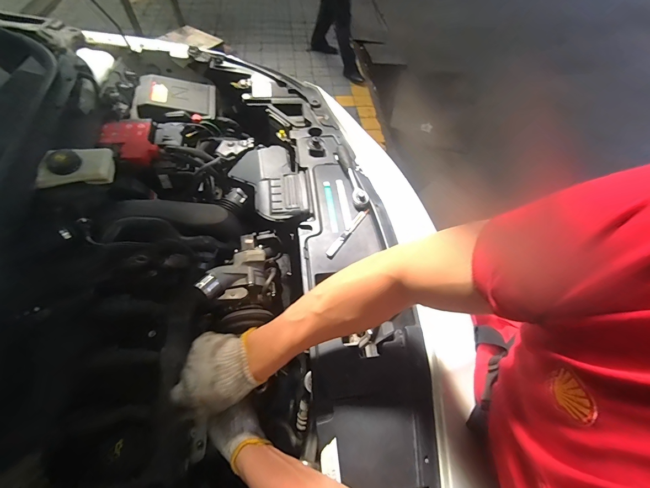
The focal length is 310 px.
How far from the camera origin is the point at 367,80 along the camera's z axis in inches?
95.88

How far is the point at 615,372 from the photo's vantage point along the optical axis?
17.4 cm

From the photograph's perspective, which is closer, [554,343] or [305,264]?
[554,343]

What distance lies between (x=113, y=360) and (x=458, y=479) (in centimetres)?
53.9

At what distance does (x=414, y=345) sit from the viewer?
0.510m

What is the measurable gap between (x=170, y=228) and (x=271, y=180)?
0.246 metres

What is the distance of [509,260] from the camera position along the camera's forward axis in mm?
247

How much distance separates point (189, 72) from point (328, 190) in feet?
1.918

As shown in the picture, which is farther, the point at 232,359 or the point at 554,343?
the point at 232,359

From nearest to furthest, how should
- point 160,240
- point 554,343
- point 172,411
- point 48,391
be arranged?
point 554,343 < point 48,391 < point 172,411 < point 160,240

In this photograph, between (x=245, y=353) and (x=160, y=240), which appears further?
(x=160, y=240)

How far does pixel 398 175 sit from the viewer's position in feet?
2.810

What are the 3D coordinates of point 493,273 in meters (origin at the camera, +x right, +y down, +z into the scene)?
(0.139, 0.025, 0.257)

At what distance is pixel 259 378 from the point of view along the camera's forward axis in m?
0.413

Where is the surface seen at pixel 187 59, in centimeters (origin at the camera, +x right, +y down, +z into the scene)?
(-37.7, -50.6, 85.1)

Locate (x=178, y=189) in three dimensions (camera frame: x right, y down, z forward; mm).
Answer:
(-350, -131, 740)

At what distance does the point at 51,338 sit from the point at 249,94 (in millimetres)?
739

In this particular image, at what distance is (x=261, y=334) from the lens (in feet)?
1.394

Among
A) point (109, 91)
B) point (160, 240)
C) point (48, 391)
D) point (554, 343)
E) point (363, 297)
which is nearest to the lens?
point (554, 343)

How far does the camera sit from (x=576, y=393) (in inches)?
7.88

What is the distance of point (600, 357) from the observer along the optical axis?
0.182 metres

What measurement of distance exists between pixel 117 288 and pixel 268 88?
66.0 centimetres

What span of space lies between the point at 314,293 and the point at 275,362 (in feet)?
0.342
